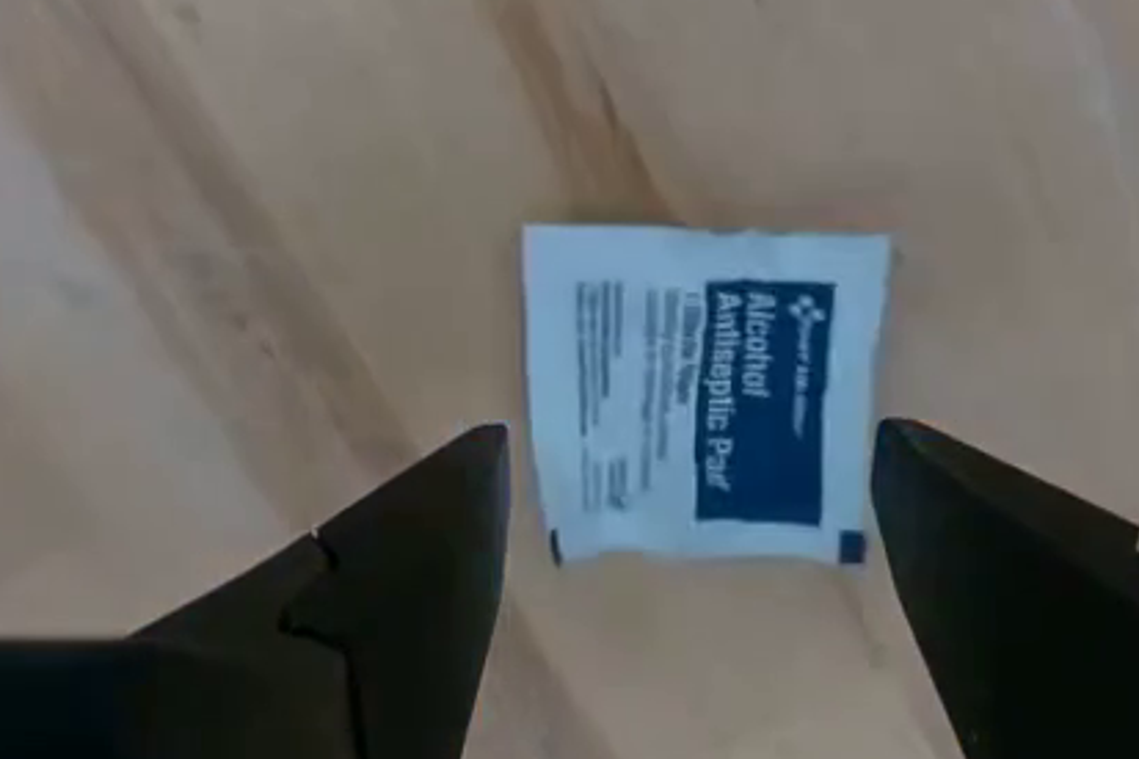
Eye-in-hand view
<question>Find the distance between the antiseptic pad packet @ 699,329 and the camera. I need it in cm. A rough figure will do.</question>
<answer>About 12 cm</answer>
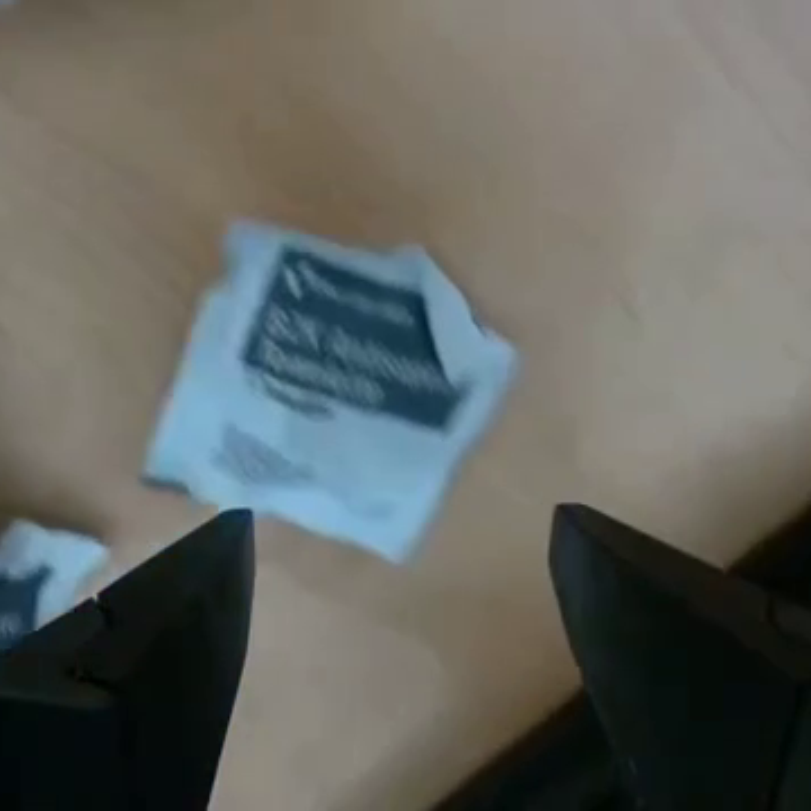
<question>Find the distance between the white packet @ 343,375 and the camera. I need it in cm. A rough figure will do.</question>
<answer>About 11 cm</answer>
